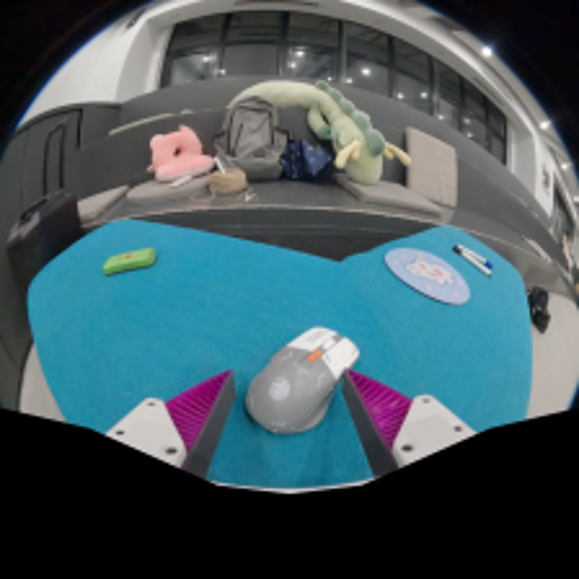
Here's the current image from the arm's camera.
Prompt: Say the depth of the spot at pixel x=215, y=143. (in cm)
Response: Maybe 84 centimetres.

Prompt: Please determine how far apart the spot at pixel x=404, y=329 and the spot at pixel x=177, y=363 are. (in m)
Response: About 0.28 metres.

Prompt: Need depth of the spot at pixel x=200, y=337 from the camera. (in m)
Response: It's 0.24 metres away.

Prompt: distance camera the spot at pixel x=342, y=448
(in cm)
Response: 15 centimetres or so.

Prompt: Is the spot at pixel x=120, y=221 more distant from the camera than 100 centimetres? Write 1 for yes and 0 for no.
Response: 0

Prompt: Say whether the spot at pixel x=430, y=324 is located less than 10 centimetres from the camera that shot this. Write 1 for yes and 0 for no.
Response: 0

